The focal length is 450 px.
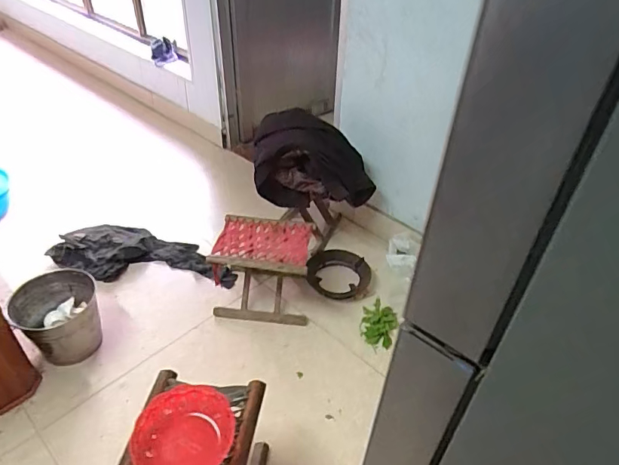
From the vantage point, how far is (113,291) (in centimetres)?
171.4

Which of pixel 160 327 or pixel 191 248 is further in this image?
pixel 191 248

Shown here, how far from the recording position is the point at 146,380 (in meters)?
1.417

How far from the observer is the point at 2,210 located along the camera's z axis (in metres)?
2.018

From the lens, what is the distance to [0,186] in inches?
80.13

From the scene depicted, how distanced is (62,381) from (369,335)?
1.012 m

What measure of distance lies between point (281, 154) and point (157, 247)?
724 millimetres

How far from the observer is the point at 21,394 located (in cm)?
135.0

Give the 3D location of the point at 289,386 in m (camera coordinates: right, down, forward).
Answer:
(-0.063, 0.490, 1.444)

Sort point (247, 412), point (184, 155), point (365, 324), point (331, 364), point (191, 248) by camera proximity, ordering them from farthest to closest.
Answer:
point (184, 155)
point (191, 248)
point (365, 324)
point (331, 364)
point (247, 412)

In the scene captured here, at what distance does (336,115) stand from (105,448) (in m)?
1.527

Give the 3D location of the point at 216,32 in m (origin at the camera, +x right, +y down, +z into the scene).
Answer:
(-0.371, -0.802, 1.809)

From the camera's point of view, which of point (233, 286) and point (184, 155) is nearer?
point (233, 286)

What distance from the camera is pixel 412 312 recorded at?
436 millimetres

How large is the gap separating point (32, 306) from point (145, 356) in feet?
1.328

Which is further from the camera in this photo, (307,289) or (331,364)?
(307,289)

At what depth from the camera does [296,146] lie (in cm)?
160.9

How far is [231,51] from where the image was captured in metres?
2.176

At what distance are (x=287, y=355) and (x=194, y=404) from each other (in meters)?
0.589

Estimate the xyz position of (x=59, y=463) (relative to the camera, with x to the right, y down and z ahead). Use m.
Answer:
(-0.676, 0.626, 1.224)

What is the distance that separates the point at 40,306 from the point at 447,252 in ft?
4.987

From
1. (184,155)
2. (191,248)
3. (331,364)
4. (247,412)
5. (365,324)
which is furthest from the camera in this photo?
(184,155)

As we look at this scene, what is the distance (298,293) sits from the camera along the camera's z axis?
5.831ft
